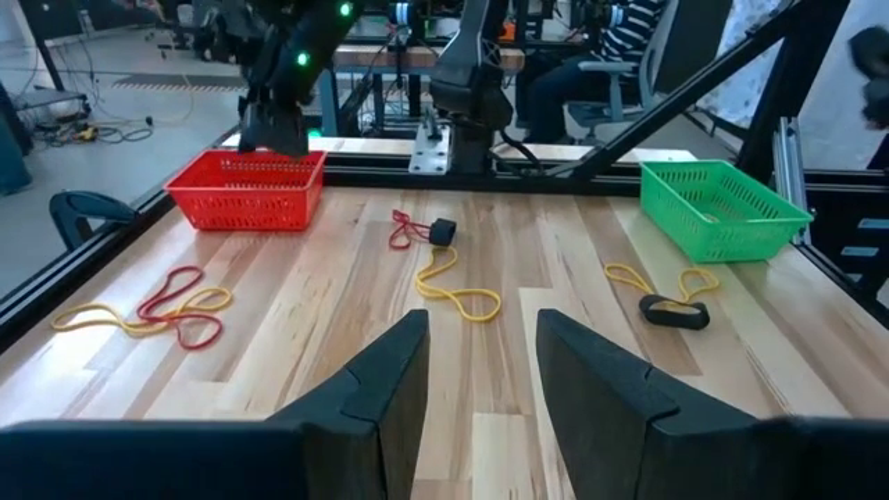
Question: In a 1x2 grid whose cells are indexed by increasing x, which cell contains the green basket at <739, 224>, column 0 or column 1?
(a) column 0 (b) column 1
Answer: (b)

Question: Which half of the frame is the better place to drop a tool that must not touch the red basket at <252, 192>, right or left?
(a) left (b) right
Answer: (b)

